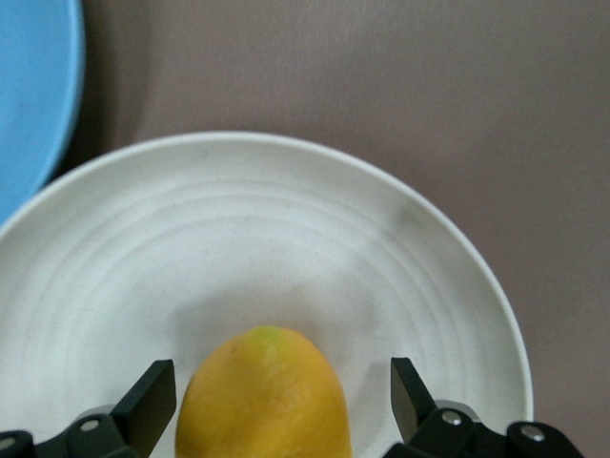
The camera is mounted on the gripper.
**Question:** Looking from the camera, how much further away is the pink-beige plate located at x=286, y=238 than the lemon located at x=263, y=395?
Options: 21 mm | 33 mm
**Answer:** 33 mm

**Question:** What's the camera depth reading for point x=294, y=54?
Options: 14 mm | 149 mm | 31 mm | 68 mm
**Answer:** 149 mm

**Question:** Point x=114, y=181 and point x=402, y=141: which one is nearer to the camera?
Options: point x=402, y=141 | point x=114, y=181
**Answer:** point x=114, y=181

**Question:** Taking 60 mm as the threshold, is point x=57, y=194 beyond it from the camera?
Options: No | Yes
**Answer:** Yes

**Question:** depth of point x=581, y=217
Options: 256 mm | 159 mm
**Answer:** 159 mm

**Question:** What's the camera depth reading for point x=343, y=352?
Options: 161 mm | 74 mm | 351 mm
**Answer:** 161 mm

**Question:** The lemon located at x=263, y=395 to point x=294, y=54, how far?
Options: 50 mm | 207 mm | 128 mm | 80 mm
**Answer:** 128 mm

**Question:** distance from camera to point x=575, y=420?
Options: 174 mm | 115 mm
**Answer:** 174 mm

